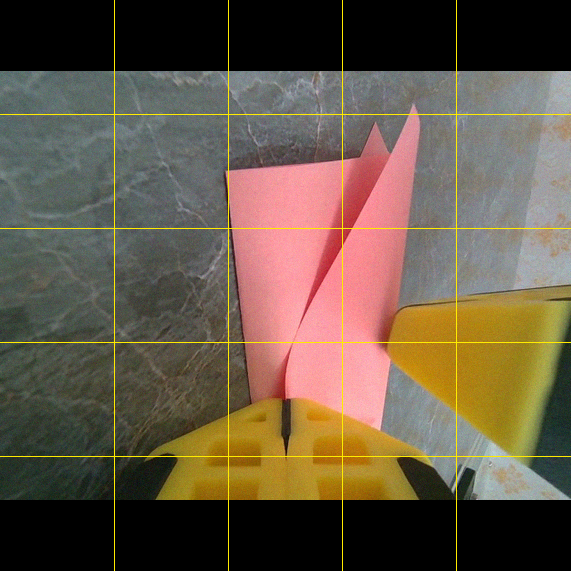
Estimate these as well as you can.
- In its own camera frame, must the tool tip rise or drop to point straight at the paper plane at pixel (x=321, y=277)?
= up
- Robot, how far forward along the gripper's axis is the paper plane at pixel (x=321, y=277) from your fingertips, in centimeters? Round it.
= 2
